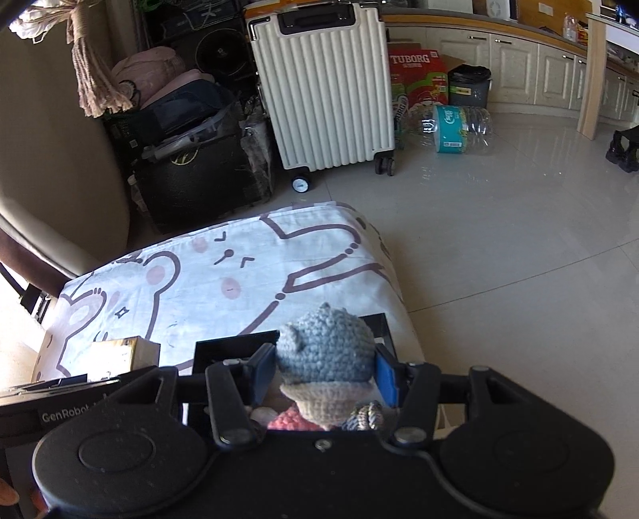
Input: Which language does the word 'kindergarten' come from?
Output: German
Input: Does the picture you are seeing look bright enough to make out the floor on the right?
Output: Yes, the room is well lit and the floor on the right shows clearly.
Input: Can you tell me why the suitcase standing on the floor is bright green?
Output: It isn't green; it's white or silvery.
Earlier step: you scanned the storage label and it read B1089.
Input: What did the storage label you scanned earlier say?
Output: The storage label read B1089.
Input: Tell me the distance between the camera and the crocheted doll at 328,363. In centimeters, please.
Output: The crocheted doll at 328,363 sits about 12 cm away.
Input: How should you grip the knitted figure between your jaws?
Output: Close the jaws gently, since it looks soft and could be squashed or snagged.
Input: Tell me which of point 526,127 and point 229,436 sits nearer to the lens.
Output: Point 229,436 is closest.
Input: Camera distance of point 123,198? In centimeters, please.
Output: 81 cm or so.
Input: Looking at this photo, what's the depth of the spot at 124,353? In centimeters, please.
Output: Its depth is about 17 cm.
